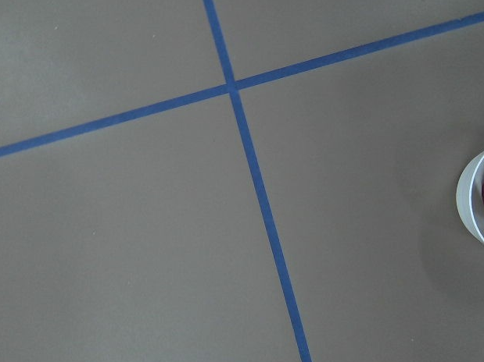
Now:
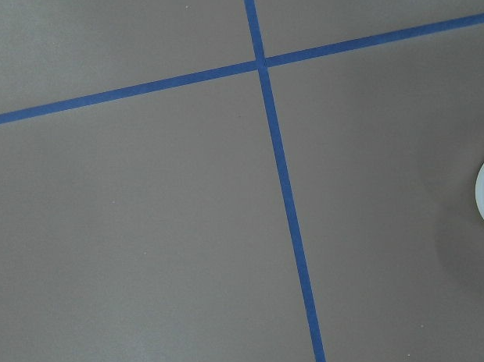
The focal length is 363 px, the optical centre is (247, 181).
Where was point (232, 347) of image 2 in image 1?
out of view
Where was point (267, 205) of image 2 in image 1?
[247, 227]
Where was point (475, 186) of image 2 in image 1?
[455, 193]
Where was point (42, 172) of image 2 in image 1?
[22, 209]
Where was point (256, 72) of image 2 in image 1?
[227, 95]
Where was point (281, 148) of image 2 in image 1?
[258, 169]
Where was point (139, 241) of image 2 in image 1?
[122, 272]
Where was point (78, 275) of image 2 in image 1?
[63, 310]
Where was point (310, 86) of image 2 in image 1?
[282, 105]
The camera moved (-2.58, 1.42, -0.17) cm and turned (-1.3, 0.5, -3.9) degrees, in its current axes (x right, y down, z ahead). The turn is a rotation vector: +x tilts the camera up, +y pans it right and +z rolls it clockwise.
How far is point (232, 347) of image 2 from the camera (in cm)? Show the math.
Match in image 1: out of view, so can't triangulate
Depth by eye ≈ 37.3 cm
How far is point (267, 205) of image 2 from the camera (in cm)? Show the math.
Match in image 1: (247, 227)
Lens distortion: small
Without the rotation = (247, 227) rotated by (1.3, -0.5, 3.9) degrees = (241, 218)
Shift in x = 241 - 267 = -26 px
Pixels from centre = 241 - 247 = -6 px
Depth = (focal length · move right - pixels from centre · move ahead) / shift = (363 · (-2.58) - (-6) · (-0.17)) / (-26) = (-936.54 - 1.02) / (-26) = -937.56 / (-26) = 36.1 cm
